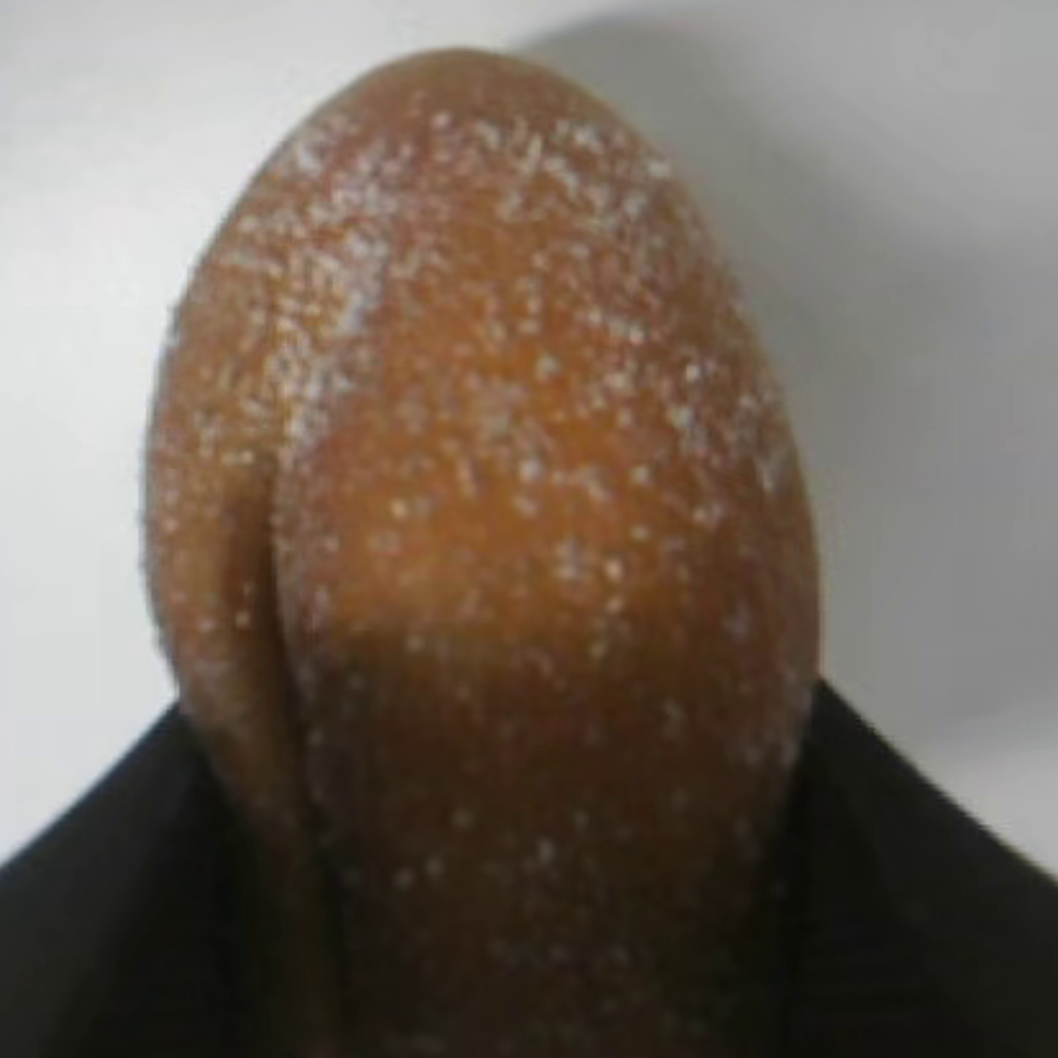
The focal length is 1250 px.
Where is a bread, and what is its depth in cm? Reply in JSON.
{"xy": [482, 587], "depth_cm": 8.0}
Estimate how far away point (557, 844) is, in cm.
8.3
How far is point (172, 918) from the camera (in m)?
0.079
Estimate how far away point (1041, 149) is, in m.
0.151
